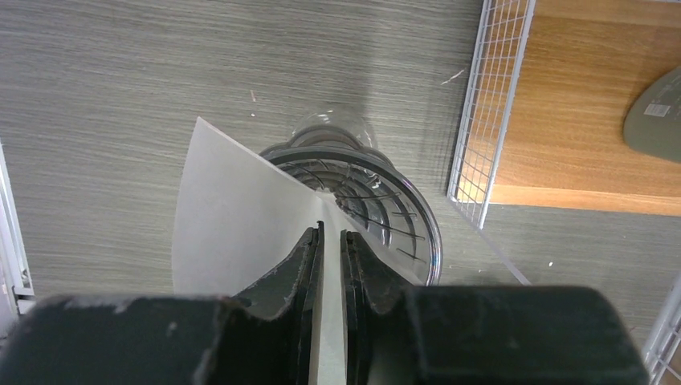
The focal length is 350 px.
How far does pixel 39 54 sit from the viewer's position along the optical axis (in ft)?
1.017

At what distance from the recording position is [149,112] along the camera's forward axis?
32.9cm

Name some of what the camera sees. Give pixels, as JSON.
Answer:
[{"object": "clear ribbed dripper", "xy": [385, 200]}, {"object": "white paper coffee filter", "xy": [233, 216]}]

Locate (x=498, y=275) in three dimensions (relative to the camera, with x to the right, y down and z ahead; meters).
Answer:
(0.181, 0.094, 0.395)

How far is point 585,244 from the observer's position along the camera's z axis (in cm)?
38.2

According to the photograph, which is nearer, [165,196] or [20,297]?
[165,196]

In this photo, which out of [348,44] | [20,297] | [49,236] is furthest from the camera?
[20,297]

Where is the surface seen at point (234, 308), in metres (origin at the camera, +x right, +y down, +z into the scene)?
(-0.011, 0.012, 0.036)

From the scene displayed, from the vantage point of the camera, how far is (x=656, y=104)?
291 mm

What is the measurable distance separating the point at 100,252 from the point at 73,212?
0.051 meters

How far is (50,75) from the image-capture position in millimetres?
317

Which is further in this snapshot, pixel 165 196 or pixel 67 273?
pixel 67 273

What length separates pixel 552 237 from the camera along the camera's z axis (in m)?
0.378

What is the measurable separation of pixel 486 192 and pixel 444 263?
0.139 metres

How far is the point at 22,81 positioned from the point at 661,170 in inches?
24.31

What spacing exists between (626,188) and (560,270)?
0.111 m

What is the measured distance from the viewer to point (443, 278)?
0.395m

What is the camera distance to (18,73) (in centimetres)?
31.6
